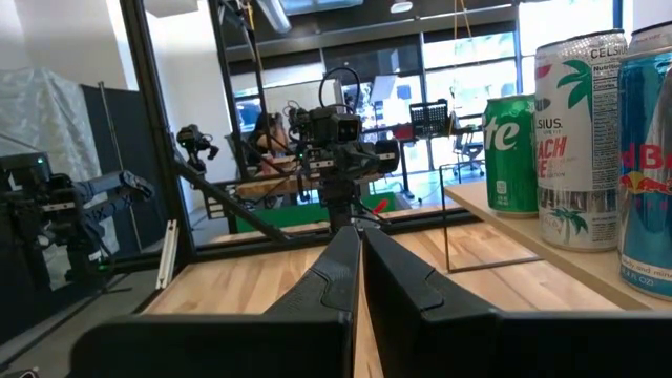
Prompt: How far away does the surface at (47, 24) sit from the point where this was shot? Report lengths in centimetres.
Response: Somewhere near 322.8 cm.

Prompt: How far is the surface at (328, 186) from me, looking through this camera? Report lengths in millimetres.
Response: Somewhere near 739 mm.

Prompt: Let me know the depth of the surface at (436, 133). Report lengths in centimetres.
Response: 418.1 cm.

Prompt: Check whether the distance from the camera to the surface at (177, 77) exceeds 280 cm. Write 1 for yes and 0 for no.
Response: 1

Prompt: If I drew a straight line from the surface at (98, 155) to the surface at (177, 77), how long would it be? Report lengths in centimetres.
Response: About 116.2 cm.

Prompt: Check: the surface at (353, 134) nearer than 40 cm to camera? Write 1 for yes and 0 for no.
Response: 0

